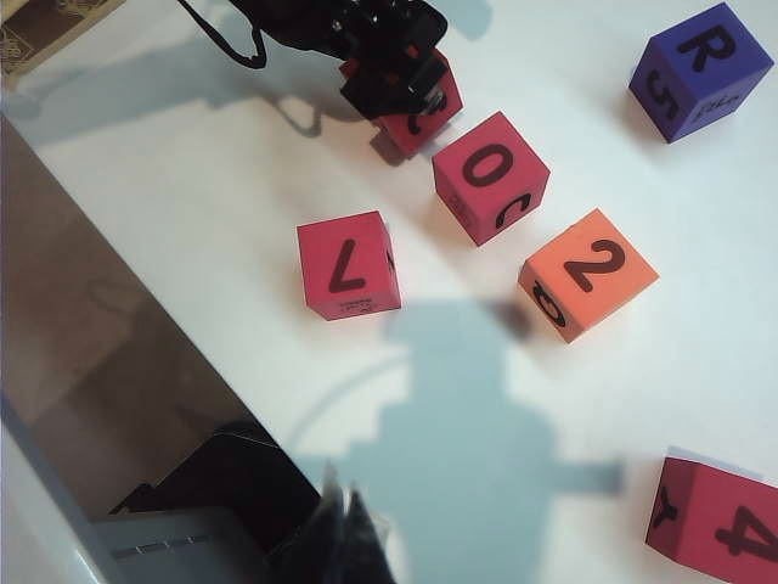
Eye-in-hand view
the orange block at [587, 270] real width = 6.2 centimeters
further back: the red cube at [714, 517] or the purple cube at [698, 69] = the purple cube
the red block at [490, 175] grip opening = 6.2 centimeters
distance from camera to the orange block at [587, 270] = 30.4 centimeters
